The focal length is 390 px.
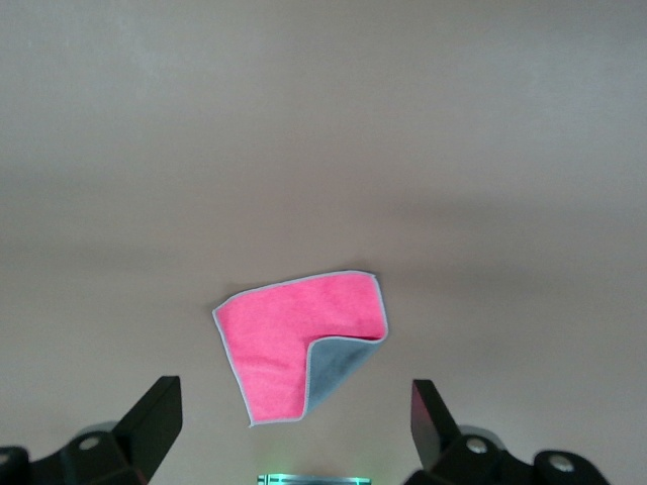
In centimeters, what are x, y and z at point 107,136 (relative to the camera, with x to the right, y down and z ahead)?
(-27.1, -13.3, 48.2)

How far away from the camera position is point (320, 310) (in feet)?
1.854

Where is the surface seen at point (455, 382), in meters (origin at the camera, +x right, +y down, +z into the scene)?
(0.204, 0.218, 0.615)

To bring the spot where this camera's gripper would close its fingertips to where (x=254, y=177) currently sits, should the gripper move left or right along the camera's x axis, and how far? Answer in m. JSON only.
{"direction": "left", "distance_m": 0.081}

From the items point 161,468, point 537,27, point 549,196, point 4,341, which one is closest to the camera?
point 537,27

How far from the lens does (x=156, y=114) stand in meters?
0.475

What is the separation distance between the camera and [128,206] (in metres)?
0.511

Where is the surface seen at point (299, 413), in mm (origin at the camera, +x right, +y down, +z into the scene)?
(-42, 272, 625)

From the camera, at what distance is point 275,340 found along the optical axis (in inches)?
22.80

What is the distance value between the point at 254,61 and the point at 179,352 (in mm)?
421

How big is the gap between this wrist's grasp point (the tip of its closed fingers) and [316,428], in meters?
0.534

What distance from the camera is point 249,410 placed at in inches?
24.46

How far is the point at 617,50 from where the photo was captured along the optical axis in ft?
1.531

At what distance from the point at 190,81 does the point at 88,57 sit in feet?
0.390

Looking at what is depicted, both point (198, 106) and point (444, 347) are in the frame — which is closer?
point (198, 106)

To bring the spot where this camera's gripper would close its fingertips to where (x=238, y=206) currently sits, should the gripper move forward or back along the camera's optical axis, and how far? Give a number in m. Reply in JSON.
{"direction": "forward", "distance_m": 0.351}

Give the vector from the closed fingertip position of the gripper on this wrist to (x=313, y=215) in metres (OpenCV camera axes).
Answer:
(-0.005, -0.098, 0.358)

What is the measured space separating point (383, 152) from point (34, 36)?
1.401 feet

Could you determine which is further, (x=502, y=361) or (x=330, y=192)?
(x=502, y=361)

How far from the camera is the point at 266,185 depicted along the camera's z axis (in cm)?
50.7

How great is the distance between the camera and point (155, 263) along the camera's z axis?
0.538 metres

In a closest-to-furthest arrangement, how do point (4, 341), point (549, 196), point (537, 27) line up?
point (537, 27) → point (549, 196) → point (4, 341)

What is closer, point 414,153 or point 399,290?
point 414,153

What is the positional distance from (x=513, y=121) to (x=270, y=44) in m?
0.312

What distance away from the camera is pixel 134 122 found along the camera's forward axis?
47.7cm

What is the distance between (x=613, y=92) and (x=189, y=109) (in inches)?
20.62

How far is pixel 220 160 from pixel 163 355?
30.9 cm
